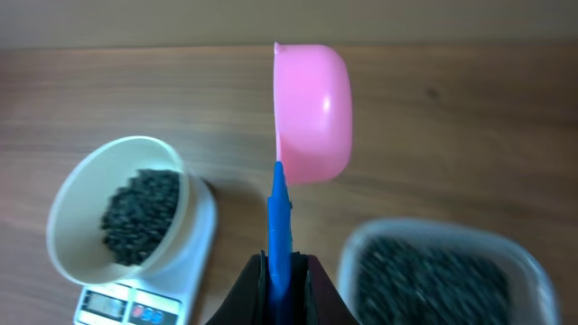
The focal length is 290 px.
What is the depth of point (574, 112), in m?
0.343
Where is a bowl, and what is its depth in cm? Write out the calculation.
Location: (81, 256)
Opposite edges: (86, 284), (154, 138)
Apparent span = sqrt((154 - 86)**2 + (284 - 138)**2) = 161 px
Actual span ~ 16.5 cm
Depth = focal length * actual span / apparent span = 290 * 16.5 / 161 = 29.7 cm
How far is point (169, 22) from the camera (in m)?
0.509
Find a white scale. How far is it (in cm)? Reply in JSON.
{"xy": [147, 301], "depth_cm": 34.7}
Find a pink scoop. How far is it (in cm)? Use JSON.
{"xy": [313, 116], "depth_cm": 12.3}
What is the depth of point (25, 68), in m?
0.651
